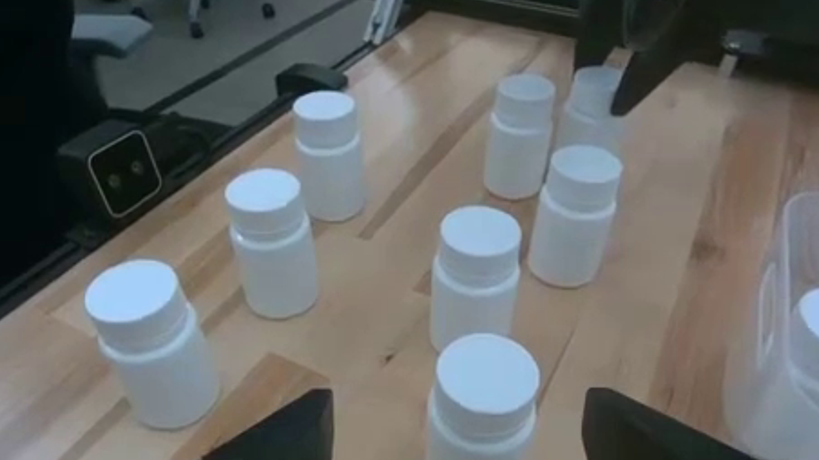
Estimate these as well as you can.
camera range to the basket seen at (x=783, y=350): 9 in
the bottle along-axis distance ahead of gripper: 3 in
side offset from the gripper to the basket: 5 in to the right
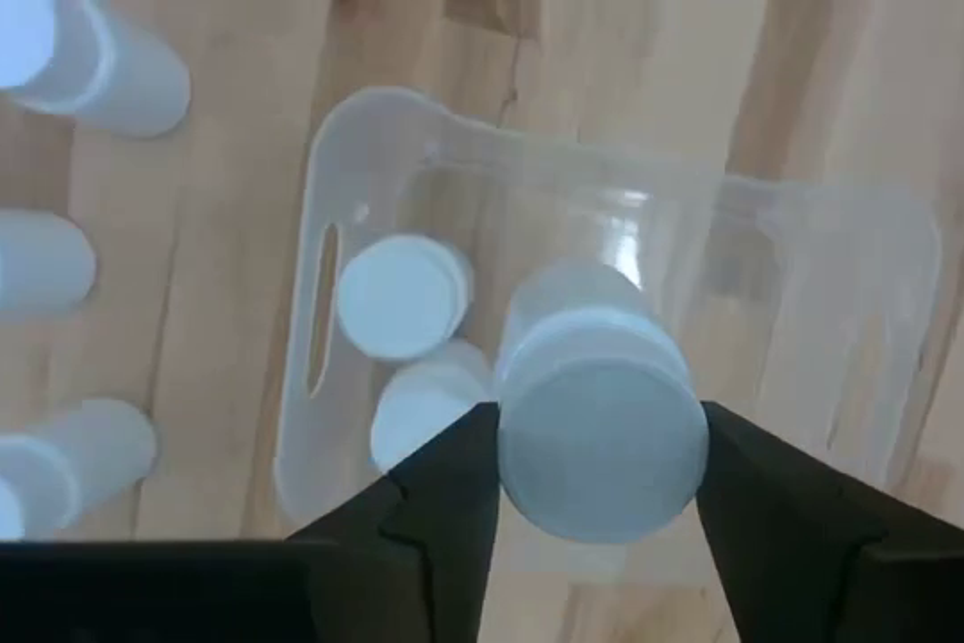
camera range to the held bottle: 4 in
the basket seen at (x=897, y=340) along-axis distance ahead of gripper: 6 in
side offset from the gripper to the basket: 6 in to the right
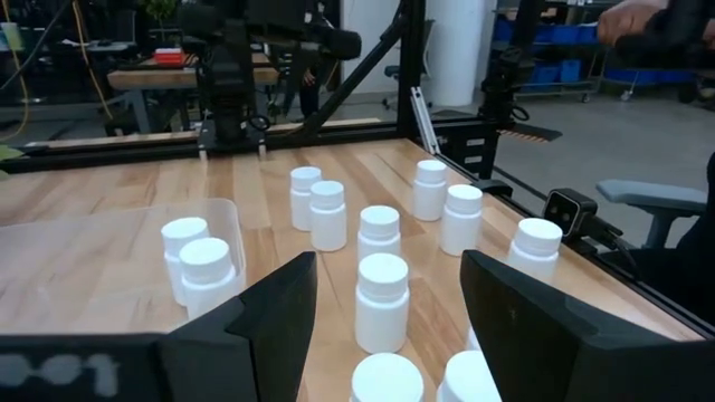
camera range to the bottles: 10 in
